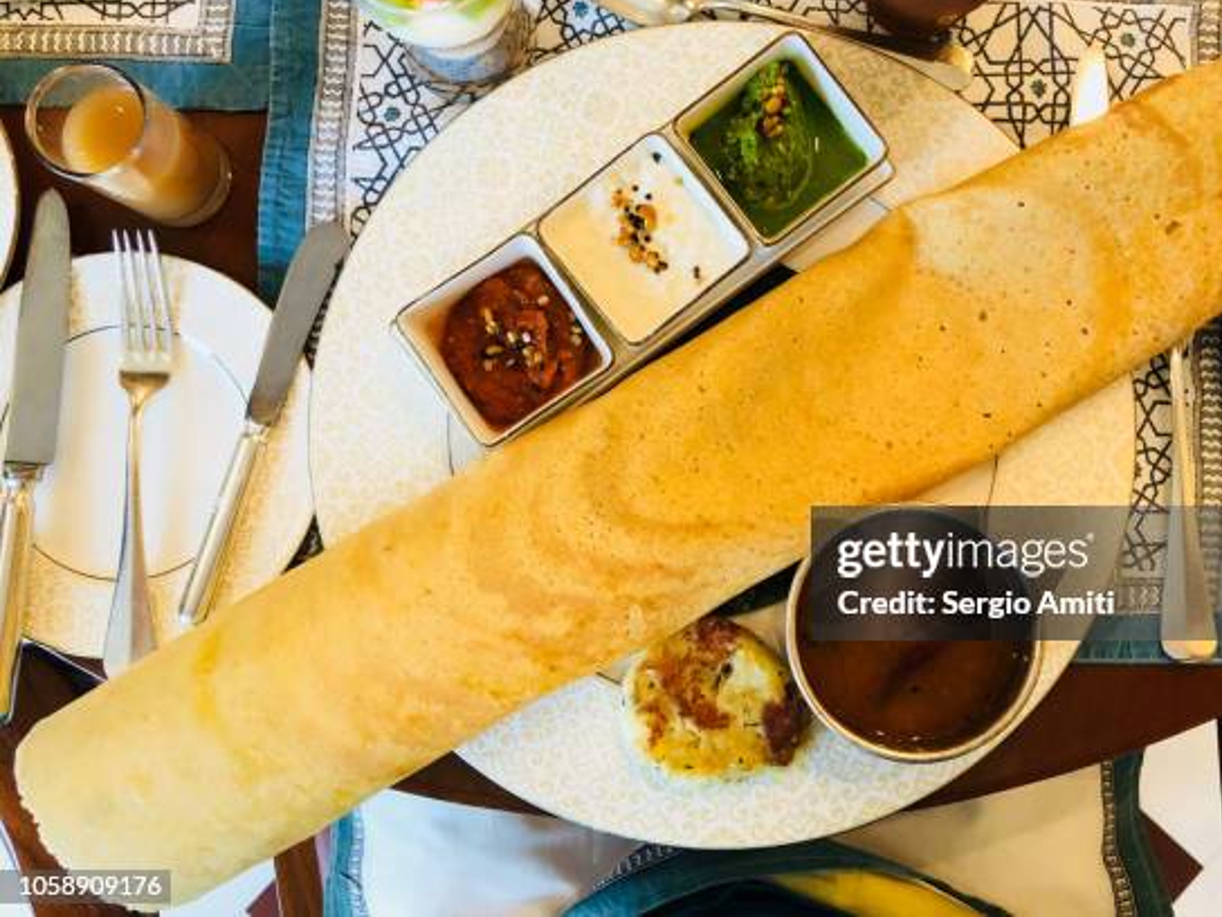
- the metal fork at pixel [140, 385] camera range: 63 centimeters
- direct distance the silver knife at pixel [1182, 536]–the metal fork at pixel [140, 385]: 41 centimeters
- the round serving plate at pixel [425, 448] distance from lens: 63 centimeters
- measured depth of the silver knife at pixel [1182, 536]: 63 centimeters
